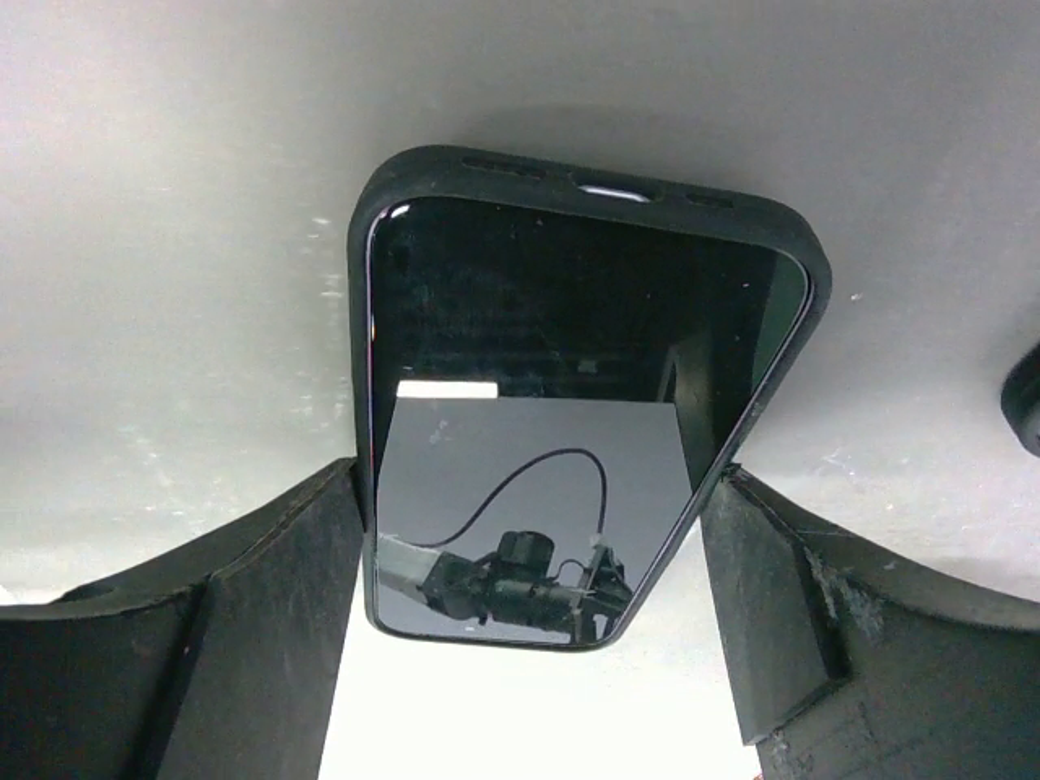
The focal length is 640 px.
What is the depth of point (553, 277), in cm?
9.8
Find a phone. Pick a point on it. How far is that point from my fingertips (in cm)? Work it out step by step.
Where the fingertips would meet: at (532, 473), depth ≈ 14.9 cm
Phone: at (576, 337), depth ≈ 10.6 cm
Forward = object depth − fingertip depth = 10.6 − 14.9 = -4.3 cm
Right of the fingertips ≈ 0.7 cm
Down from the fingertips ≈ -2.8 cm
Distance = √(forward² + right² + down²) = √((-4.3)² + 0.7² + (-2.8)²) = 5.2 cm
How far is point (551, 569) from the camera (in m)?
0.156
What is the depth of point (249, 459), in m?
0.156
